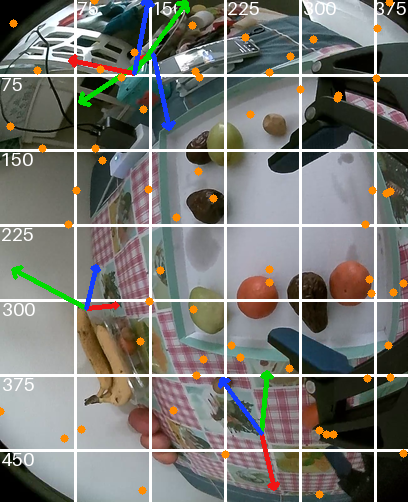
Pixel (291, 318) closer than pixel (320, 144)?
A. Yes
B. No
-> B.
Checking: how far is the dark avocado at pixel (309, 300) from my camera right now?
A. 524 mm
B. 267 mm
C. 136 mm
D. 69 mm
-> C.
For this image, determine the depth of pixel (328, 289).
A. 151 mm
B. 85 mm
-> A.
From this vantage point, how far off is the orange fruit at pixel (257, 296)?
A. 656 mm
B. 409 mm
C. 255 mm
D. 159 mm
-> D.
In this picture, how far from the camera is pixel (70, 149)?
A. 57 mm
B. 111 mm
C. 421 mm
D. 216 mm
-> C.
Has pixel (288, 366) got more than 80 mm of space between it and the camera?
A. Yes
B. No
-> A.
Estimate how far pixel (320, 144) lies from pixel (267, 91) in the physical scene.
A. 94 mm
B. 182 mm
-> B.
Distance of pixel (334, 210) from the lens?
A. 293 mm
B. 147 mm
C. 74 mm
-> B.
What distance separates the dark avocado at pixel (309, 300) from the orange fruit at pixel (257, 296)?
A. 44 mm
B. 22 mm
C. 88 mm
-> A.
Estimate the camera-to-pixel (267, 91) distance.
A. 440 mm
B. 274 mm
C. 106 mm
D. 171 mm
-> D.
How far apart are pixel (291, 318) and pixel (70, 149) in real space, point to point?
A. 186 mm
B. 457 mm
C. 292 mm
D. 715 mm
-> D.
